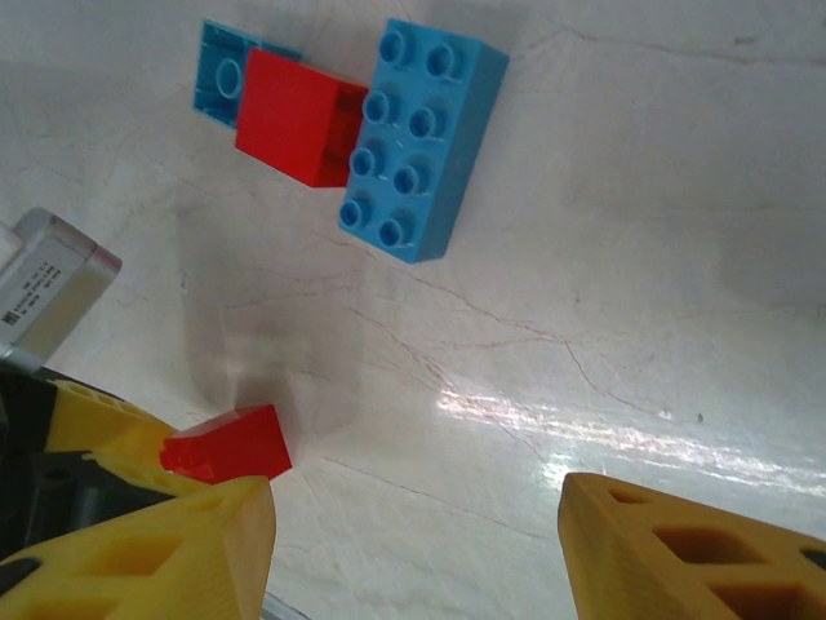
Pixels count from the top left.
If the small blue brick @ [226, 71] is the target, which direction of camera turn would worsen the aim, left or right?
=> right
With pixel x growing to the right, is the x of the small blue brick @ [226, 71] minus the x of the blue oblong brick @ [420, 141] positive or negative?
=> negative
